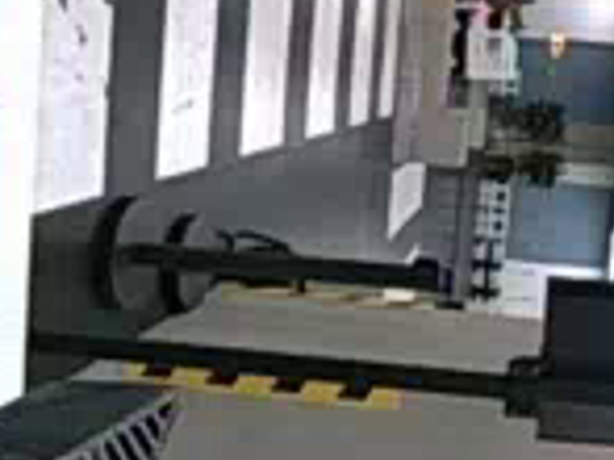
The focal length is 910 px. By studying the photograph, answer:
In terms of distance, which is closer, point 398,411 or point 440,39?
point 398,411

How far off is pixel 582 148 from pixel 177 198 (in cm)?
919.8

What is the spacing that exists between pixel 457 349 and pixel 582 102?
9.162m

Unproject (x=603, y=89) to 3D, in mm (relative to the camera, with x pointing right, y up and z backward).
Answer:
(3795, 1787, -11105)

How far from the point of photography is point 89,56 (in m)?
2.364

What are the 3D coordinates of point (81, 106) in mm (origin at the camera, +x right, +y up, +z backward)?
(-538, 310, -2373)

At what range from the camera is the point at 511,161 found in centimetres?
1148.9

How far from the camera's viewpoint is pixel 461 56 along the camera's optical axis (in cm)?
940.1

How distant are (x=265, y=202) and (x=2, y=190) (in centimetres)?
327.1

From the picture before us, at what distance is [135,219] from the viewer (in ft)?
8.900

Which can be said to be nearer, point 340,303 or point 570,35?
point 340,303

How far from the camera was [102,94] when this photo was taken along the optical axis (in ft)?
8.051

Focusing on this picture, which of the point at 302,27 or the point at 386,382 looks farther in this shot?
the point at 302,27

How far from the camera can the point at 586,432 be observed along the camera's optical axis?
1835 mm

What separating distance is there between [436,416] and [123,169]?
43.43 inches

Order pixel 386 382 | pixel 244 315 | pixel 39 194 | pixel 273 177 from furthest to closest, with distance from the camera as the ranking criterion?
1. pixel 273 177
2. pixel 244 315
3. pixel 39 194
4. pixel 386 382

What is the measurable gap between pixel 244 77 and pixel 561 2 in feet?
28.585

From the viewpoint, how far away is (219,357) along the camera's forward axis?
188.6cm

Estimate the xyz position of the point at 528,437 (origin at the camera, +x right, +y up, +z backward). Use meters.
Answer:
(0.621, -0.582, -2.527)

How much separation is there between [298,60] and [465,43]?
220.18 inches

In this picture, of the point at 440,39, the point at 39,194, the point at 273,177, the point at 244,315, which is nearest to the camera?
the point at 39,194

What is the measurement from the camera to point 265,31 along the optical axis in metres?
3.644

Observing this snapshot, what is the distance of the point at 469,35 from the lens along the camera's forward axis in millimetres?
9285
